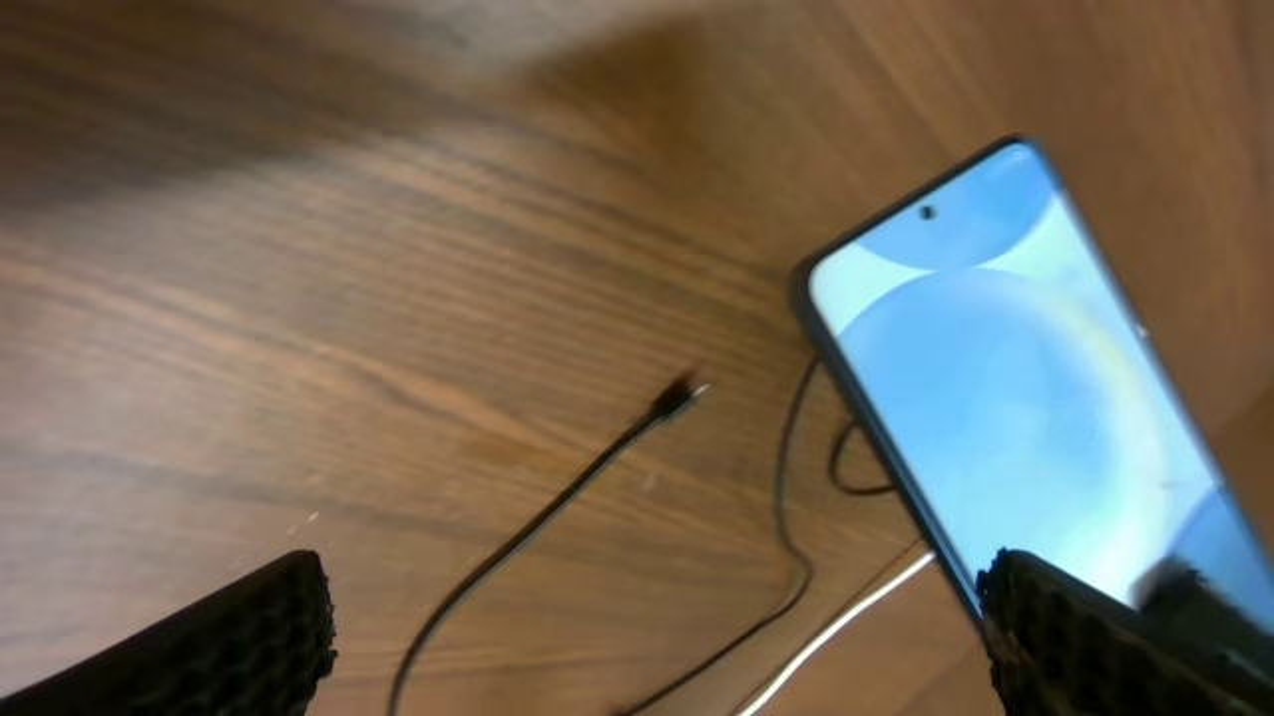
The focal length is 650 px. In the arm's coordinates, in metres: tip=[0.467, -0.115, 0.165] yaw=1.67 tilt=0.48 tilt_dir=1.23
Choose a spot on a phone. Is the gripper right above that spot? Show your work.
Phone: pixel (970, 325)
Where the gripper would land: (421, 176)
Error right in the image ≈ 0.100 m
Error up in the image ≈ 0.000 m
Image right, in the arm's axes = (cos(yaw), sin(yaw)) = (cos(1.67), sin(1.67)) = (-0.099, 0.995)
Image up, in the arm's axes = (-sin(yaw), cos(yaw)) = (-0.995, -0.099)
Move = error right * image right + error up * image up = 0.100 * (-0.099, 0.995) + 0.000 * (-0.995, -0.099) = (-0.010, 0.100) m
New position = tip + move = (0.467, -0.115) + (-0.010, 0.100) = (0.457, -0.015) m
Distance to move = sqrt((-0.010)^2 + 0.100^2) = 0.100 m
Lined up (within 0.02 m)? 0.100 >= 0.02, so no
